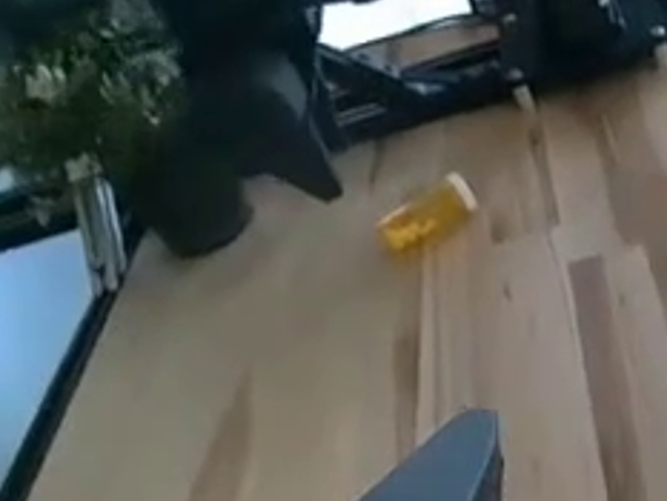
From the viewpoint of this photo, the spot at <130, 373> is 60 centimeters away.
The direct distance between the spot at <614, 445> and the spot at <616, 479> works out to 2 centimeters.
The spot at <614, 445> sits 40 centimeters from the camera.
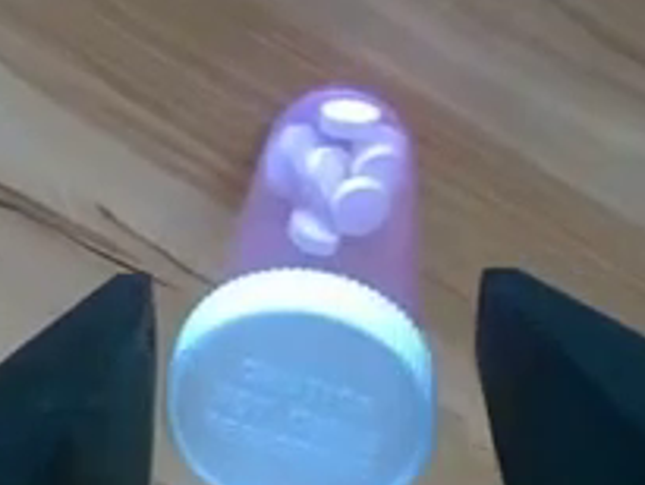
From the viewpoint of this photo, the spot at <574, 96> is 15 centimeters away.
The direct distance between the spot at <404, 222> and the spot at <353, 26> works out to 3 centimeters.
The spot at <199, 61> sits 15 centimeters from the camera.
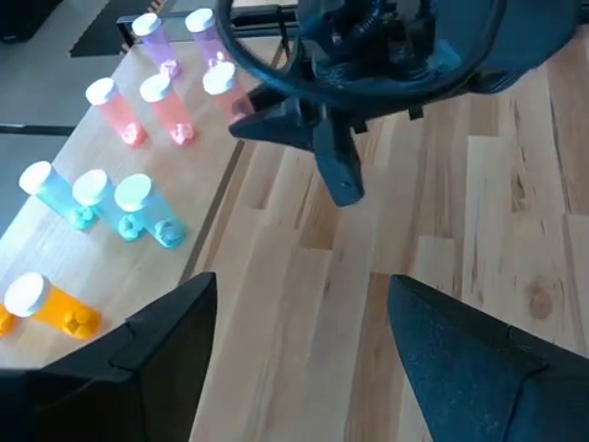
From the viewpoint of this photo, the spot at <33, 50> is 269 centimeters away.
The direct distance between the spot at <412, 399> and the spot at <21, 366> works out to 31 centimeters.
The spot at <21, 366> sits 27 centimeters from the camera.
